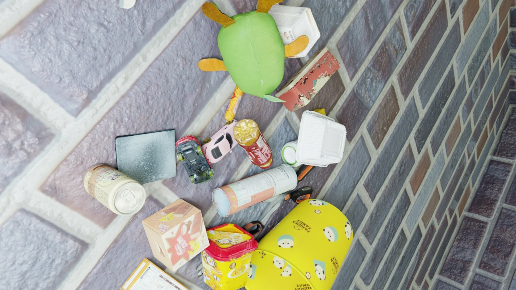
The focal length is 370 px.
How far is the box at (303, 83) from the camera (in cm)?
92.4
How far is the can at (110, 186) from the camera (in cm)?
60.8
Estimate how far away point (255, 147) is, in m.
0.824
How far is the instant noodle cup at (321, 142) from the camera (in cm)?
96.1
